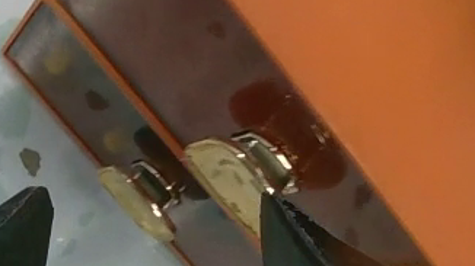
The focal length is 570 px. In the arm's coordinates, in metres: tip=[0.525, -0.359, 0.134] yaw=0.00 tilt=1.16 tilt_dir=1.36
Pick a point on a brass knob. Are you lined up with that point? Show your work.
Brass knob: pixel (139, 189)
Going straight down, the gripper lands at: (47, 225)
Error right in the image ≈ 0.023 m
Error up in the image ≈ 0.012 m
Image right, in the arm's axes = (cos(yaw), sin(yaw)) = (cos(0.00), sin(0.00)) = (1.000, 0.000)
Image up, in the arm's axes = (-sin(yaw), cos(yaw)) = (0.000, 1.000)
Move = error right × image right + error up × image up = 0.023 × (1.000, 0.000) + 0.012 × (0.000, 1.000) = (0.023, 0.012) m
Target = tip + move = (0.525, -0.359) + (0.023, 0.012) = (0.548, -0.347) m
Length of the move = √(0.023² + 0.012²) = 0.026 m
Lined up (within 0.02 m)? 0.026 ≥ 0.02, so no
